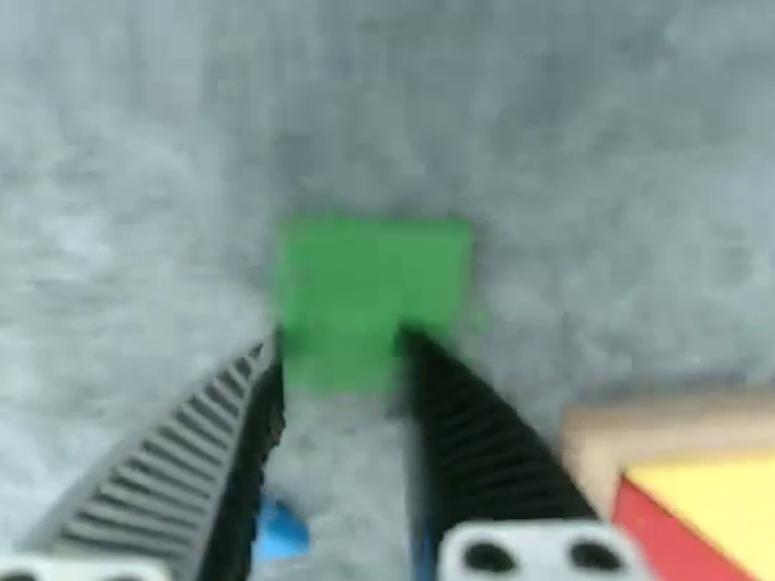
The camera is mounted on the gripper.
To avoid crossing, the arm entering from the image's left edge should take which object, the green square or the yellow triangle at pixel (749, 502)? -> the green square
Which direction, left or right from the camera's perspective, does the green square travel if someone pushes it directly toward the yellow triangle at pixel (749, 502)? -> right
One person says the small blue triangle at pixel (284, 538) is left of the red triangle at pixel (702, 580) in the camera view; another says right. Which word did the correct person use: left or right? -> left
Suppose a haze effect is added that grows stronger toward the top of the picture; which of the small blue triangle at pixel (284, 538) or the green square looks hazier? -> the green square
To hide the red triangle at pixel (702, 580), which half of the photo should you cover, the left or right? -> right
